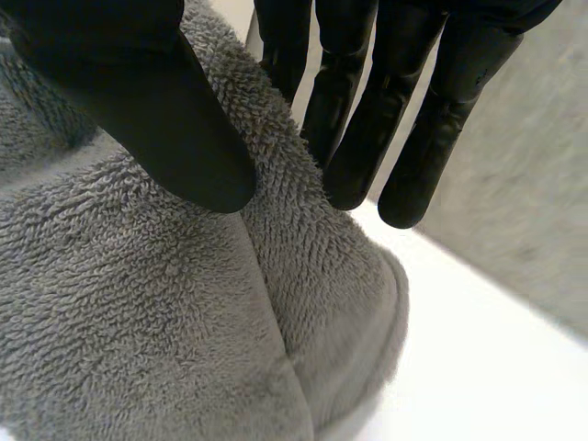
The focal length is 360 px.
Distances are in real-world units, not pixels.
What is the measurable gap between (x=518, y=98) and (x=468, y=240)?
0.245 meters

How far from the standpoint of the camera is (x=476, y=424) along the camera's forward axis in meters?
0.338

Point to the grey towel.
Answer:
(138,331)

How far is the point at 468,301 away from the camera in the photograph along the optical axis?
0.531 metres

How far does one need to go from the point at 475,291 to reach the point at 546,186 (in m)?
0.197

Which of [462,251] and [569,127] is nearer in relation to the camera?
[569,127]

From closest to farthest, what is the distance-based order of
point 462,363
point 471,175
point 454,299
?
point 462,363, point 454,299, point 471,175

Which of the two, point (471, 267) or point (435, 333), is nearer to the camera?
point (435, 333)

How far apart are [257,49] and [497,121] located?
598 mm

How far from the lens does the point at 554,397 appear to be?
1.345 feet

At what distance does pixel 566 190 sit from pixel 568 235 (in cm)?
6.9

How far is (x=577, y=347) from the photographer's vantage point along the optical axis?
0.531 m

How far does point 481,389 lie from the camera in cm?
38.1

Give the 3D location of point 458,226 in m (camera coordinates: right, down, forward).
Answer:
(0.304, 0.016, 0.653)

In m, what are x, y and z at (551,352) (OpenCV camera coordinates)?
(0.359, 0.185, 0.492)

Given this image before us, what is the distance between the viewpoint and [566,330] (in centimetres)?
56.4

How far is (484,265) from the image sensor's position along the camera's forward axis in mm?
632

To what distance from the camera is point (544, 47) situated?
533 millimetres
